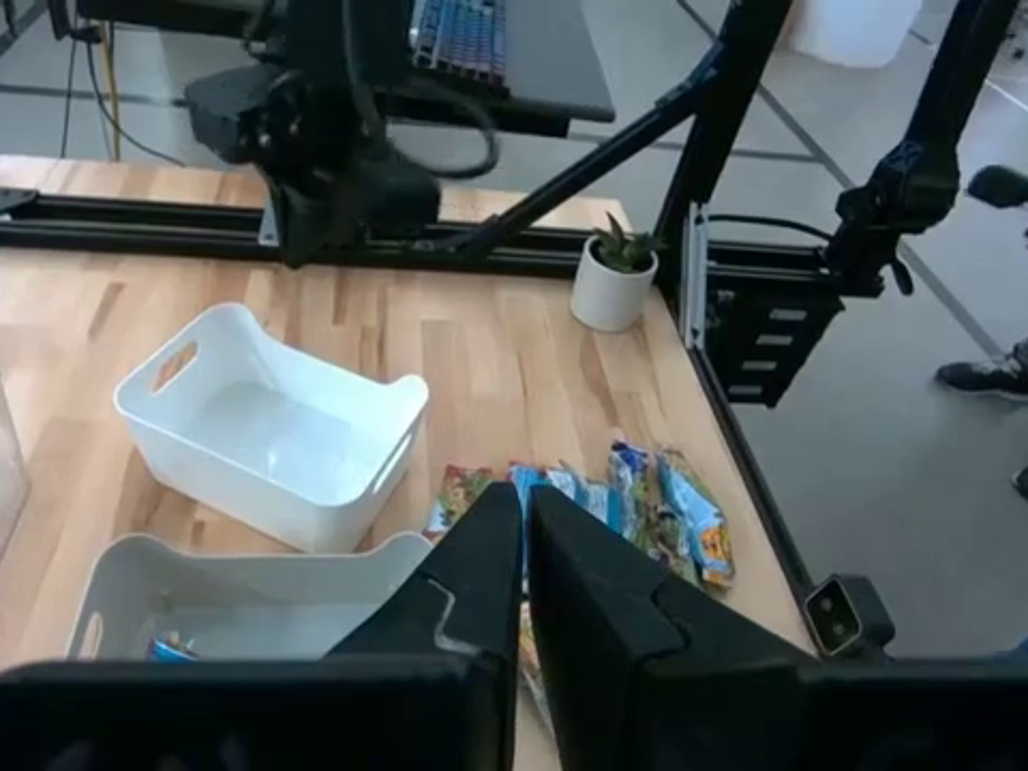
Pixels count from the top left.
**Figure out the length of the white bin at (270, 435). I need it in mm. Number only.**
200

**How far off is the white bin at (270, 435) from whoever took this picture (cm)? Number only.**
54.8

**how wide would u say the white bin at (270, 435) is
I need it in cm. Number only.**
13.4

